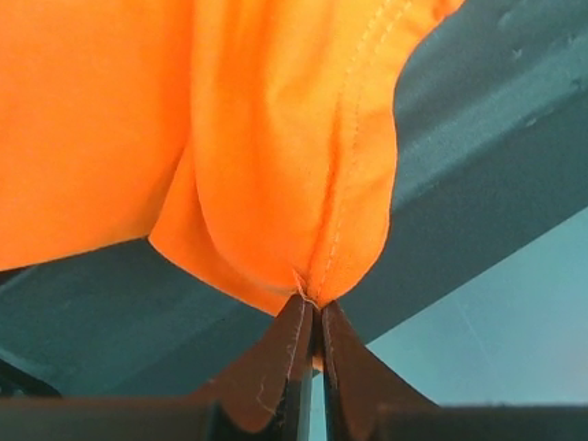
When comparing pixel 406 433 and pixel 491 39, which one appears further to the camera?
pixel 491 39

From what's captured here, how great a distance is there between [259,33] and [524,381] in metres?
0.240

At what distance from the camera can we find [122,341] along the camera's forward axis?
207 millimetres

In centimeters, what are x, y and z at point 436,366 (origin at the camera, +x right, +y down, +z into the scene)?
(7.1, 7.3, 26.2)

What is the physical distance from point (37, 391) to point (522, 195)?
0.209m

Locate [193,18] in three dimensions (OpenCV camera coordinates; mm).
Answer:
(-27, -54, 148)

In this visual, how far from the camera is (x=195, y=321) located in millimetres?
210

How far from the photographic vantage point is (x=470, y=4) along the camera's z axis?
171 millimetres

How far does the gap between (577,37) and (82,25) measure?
16.1 centimetres

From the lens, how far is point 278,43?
0.480ft

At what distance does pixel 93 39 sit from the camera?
148 mm

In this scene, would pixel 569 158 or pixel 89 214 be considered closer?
pixel 89 214

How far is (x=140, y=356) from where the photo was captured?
0.698ft

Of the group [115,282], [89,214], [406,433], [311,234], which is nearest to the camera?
[406,433]

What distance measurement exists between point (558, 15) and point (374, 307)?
13.0 cm

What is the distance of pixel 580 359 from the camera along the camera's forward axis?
11.45 inches

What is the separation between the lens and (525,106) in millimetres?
195

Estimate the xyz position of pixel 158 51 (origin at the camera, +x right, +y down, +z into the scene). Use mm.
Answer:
(-38, -47, 155)

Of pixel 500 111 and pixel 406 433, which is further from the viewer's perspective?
pixel 500 111

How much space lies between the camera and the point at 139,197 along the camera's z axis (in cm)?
17.1

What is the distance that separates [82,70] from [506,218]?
167mm

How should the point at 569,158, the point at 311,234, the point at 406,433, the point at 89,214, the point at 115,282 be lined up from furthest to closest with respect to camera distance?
the point at 569,158, the point at 115,282, the point at 89,214, the point at 311,234, the point at 406,433

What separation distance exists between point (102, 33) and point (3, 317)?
106 mm
